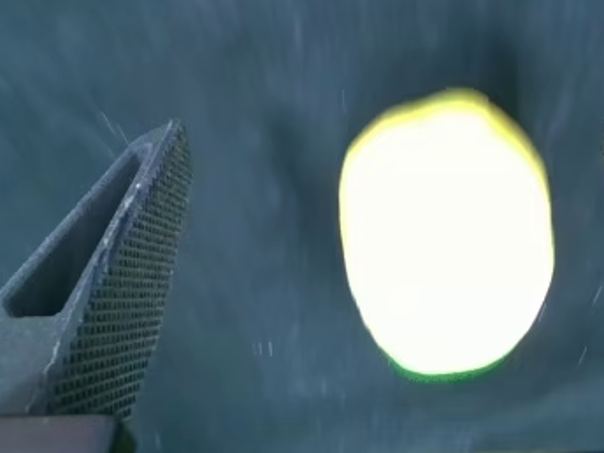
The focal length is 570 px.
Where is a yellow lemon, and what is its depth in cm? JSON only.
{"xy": [445, 220], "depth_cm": 14.3}
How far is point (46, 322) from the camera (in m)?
0.076
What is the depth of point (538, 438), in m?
0.247
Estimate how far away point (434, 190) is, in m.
0.141
